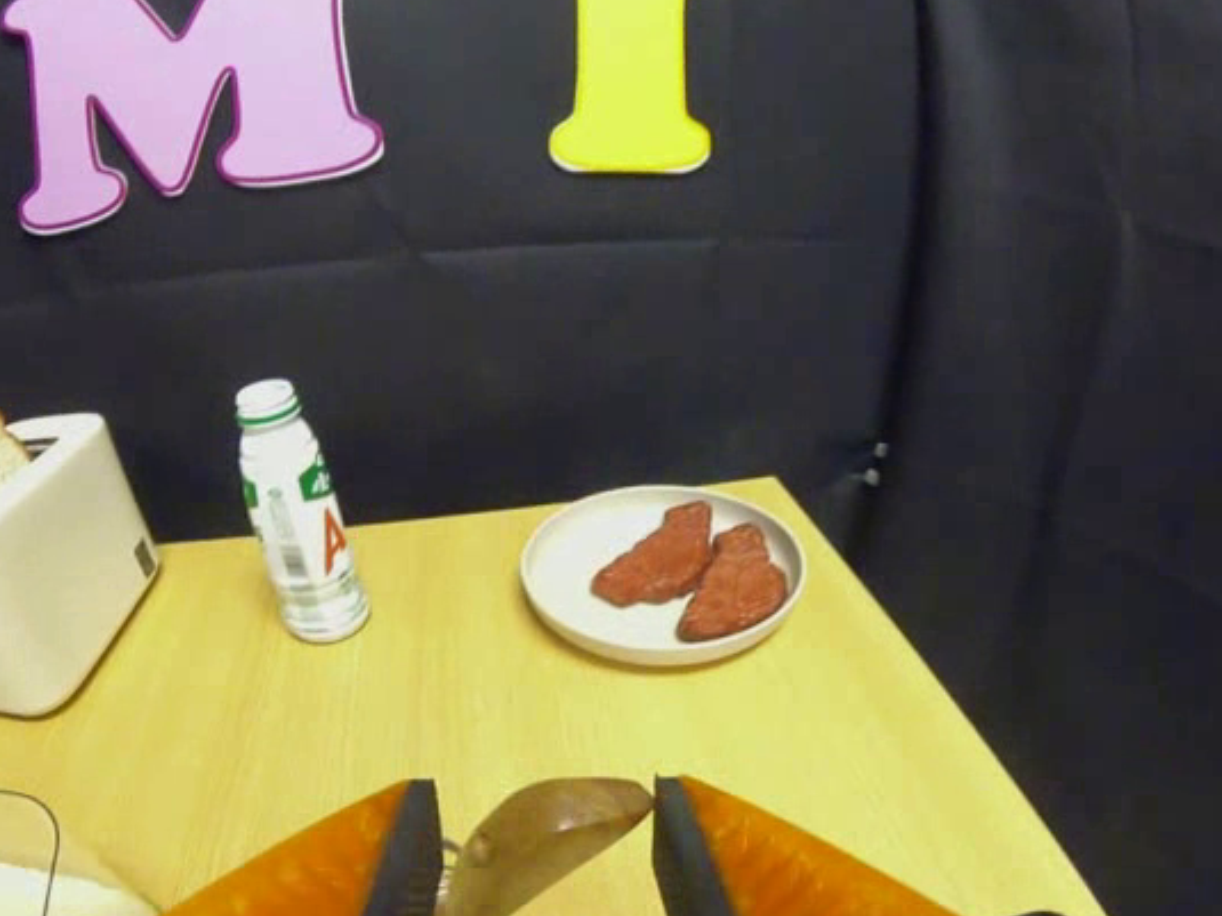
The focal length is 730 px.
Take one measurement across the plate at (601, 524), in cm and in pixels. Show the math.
True size ≈ 20.6 cm
Edges: (521, 575), (802, 575)
Apparent size = 802 − 521 = 281 px
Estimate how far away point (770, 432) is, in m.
0.839
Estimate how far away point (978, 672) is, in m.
0.777
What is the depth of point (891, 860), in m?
0.285
